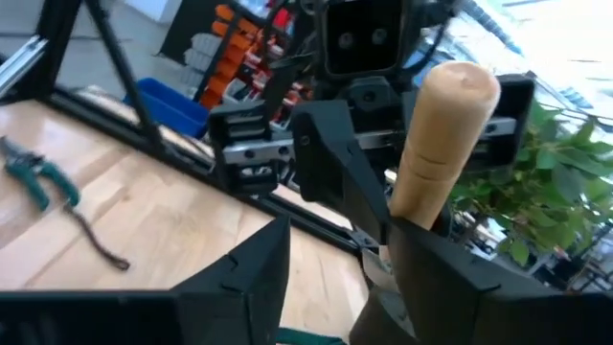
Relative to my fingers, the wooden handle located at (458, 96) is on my right.
